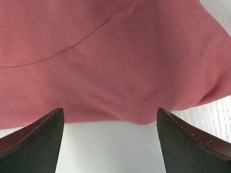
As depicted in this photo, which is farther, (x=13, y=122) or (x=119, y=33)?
(x=13, y=122)

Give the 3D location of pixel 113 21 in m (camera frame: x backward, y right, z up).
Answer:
(-0.211, -0.003, 0.067)

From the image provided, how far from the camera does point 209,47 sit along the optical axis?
0.176 metres

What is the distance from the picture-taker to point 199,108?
20.6 centimetres

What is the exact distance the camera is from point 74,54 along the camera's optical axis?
22.9 cm

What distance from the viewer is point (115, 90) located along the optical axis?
0.737ft

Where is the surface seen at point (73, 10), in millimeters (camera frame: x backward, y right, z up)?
(-220, -46, 81)

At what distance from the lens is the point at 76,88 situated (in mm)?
236

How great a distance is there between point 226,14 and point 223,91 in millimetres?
68

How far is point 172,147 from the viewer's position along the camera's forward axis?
0.111 metres

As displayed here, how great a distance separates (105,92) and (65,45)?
2.71 inches

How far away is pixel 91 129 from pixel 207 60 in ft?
0.480

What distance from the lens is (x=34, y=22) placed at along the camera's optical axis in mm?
235

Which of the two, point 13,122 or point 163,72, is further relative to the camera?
point 13,122

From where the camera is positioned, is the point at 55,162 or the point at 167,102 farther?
the point at 167,102

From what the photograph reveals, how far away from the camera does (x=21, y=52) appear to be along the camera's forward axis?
0.247 metres

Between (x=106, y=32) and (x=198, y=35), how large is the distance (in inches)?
3.51
